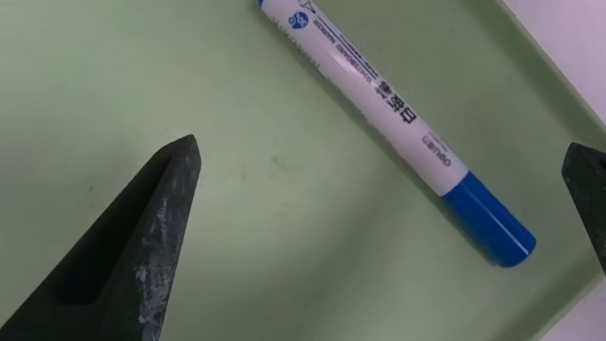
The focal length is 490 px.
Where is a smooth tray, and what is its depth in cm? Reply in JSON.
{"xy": [70, 41], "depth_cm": 18.8}
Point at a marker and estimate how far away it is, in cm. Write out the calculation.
Position in the image: (506, 241)
Edges: (378, 130), (407, 104)
Apparent size = √((407 − 378)² + (130 − 104)²) = 39 px
Physical size ≈ 1.4 cm
Distance from the camera = focal length × physical size ÷ apparent size = 490 × 1.4 ÷ 39 = 17.6 cm
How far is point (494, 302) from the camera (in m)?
0.195
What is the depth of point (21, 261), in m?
0.179
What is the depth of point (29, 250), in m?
0.180
